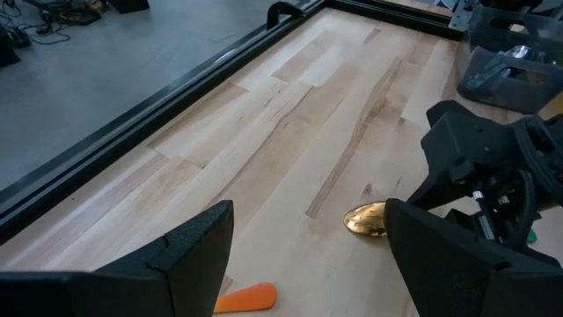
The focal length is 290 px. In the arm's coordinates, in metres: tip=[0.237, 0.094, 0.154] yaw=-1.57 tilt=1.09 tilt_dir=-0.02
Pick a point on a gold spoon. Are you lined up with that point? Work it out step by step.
Gold spoon: at (364, 217)
Going straight down, the gripper lands: below the picture
Error right in the picture ≈ 0.078 m
Error up in the picture ≈ 0.098 m
Picture right, in the arm's axes = (cos(yaw), sin(yaw)) = (cos(-1.57), sin(-1.57)) = (0.001, -1.000)
Picture up, in the arm's axes = (-sin(yaw), cos(yaw)) = (1.000, 0.001)
Move = error right × picture right + error up × picture up = 0.078 × (0.001, -1.000) + 0.098 × (1.000, 0.001) = (0.098, -0.078) m
Target = tip + move = (0.237, 0.094) + (0.098, -0.078) = (0.335, 0.016) m
Distance to move = √(0.098² + (-0.078)²) = 0.125 m
Lined up (within 0.02 m)? 0.125 ≥ 0.02, so no
